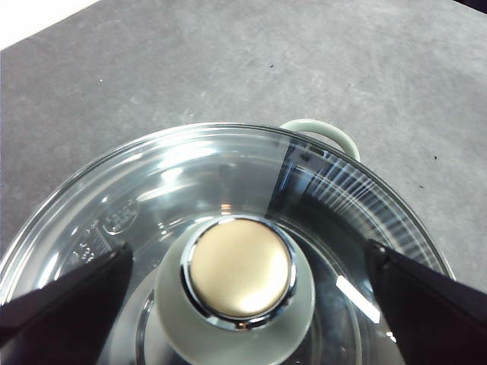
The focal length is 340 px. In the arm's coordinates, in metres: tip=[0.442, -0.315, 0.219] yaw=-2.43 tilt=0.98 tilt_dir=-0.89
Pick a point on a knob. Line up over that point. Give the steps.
Knob: at (240, 268)
Going straight down, the gripper lands at: (248, 258)
Gap right in the picture ≈ -0.003 m
Gap up in the picture ≈ -0.004 m
Picture right, in the arm's axes = (cos(yaw), sin(yaw)) = (cos(-2.43), sin(-2.43)) = (-0.757, -0.653)
Picture up, in the arm's axes = (-sin(yaw), cos(yaw)) = (0.653, -0.757)
Move = gap right × picture right + gap up × picture up = -0.003 × (-0.757, -0.653) + (-0.004) × (0.653, -0.757) = (0.000, 0.005) m
Target = tip + move = (0.442, -0.315) + (0.000, 0.005) = (0.442, -0.310) m
Distance to move = √(0.000² + 0.005²) = 0.005 m
Lined up already (within 0.02 m)? 0.005 < 0.02, so yes
